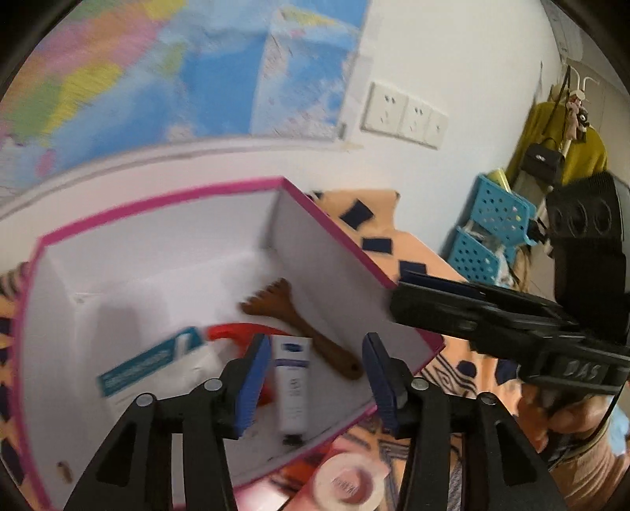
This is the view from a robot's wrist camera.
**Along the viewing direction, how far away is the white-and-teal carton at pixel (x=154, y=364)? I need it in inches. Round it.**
Roughly 7 inches from the viewpoint.

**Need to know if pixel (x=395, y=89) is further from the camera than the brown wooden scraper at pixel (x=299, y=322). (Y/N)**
Y.

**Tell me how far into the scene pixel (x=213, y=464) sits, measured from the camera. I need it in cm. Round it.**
The camera is 4 centimetres from pixel (x=213, y=464).

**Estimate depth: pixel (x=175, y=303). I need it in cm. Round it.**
It's about 23 centimetres away.

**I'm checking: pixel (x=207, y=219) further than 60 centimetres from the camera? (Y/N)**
N.

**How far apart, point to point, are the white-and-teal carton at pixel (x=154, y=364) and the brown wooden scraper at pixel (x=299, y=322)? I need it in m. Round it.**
Around 0.15 metres.

